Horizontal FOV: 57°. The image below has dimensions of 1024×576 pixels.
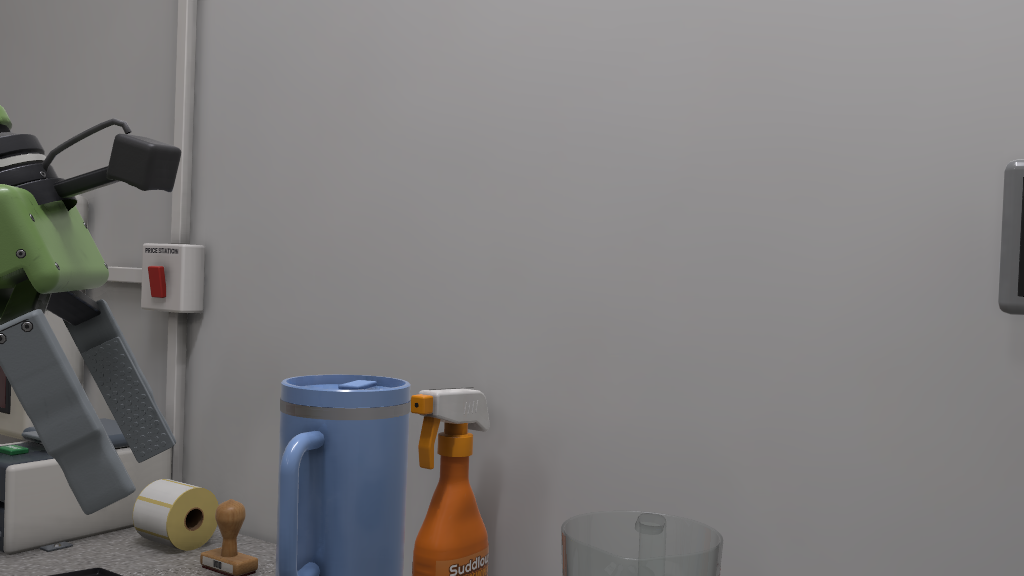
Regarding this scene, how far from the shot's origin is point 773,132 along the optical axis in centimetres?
78.5

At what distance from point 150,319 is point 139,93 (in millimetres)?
309

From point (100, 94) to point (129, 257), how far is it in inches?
9.57

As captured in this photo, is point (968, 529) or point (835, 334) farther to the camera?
point (835, 334)

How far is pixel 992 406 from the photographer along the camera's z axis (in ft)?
2.27

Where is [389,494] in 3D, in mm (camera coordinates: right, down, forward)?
(-86, 145, 660)

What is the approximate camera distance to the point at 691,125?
827mm

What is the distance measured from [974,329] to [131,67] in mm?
1103

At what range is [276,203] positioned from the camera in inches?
44.36

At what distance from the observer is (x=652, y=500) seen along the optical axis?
84.6 centimetres

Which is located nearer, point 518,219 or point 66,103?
point 518,219

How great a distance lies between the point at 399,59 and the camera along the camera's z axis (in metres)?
1.02

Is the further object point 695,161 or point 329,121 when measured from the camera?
point 329,121

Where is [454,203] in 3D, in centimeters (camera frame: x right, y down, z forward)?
(-6.0, -8.8, 97.5)

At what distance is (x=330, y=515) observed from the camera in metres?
0.64

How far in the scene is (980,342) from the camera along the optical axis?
69.6 cm

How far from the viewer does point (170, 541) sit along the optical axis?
1.06 m

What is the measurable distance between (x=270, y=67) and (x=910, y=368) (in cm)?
79.6

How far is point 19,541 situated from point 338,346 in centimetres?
41.1

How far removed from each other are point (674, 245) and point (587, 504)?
0.843 feet

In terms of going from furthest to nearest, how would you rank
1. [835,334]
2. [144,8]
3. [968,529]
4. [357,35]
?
[144,8]
[357,35]
[835,334]
[968,529]

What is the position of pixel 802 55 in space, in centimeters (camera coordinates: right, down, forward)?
(23.9, -19.1, 77.2)

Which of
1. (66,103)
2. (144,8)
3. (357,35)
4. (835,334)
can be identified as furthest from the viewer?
(66,103)
